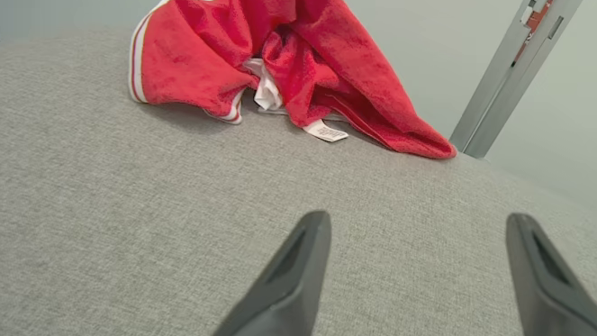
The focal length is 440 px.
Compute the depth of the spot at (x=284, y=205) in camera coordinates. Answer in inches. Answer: 11.0
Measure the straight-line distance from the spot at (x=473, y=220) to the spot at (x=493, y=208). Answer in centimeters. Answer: 3.9
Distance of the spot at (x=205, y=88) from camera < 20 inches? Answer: Yes
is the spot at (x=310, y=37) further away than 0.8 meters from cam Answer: No
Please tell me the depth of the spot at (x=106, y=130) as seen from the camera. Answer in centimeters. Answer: 30.4
